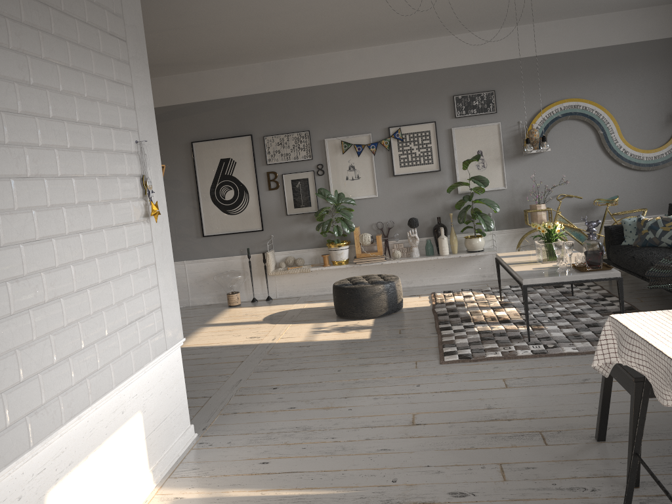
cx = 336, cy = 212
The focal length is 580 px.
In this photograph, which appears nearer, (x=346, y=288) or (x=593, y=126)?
(x=346, y=288)

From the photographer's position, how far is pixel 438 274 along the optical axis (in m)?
7.21

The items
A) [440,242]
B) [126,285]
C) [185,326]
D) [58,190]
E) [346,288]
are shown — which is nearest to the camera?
[58,190]

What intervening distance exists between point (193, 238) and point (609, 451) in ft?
19.1

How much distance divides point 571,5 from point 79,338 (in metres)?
5.92

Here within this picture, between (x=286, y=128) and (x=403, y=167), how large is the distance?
5.07ft

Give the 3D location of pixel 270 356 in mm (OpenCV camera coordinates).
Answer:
(-558, 1222, 4914)

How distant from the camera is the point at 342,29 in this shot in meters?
6.16

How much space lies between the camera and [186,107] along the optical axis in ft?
24.5

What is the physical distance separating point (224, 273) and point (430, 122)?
314 cm

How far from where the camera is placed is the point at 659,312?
7.20ft

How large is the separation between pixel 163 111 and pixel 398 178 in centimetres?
316

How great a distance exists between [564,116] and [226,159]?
164 inches

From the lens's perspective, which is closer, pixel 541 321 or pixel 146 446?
pixel 146 446

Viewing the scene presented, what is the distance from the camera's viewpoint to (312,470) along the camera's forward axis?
2.89 metres

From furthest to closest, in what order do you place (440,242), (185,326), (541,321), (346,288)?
1. (440,242)
2. (185,326)
3. (346,288)
4. (541,321)

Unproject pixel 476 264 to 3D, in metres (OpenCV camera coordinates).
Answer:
(1.73, 0.64, 7.14)

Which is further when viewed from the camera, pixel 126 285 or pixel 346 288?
pixel 346 288

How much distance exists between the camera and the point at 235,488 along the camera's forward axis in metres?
2.79

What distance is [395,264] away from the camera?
7.27 meters

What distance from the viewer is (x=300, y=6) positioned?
520 centimetres

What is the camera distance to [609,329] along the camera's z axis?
2229 millimetres

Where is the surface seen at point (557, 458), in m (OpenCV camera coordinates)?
(1.04, 1.16, 2.73)
